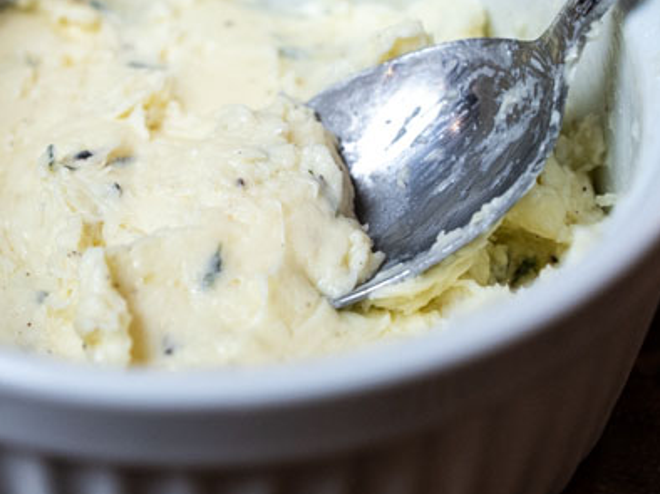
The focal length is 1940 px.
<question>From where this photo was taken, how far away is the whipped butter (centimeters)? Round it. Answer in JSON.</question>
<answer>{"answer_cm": 17}</answer>
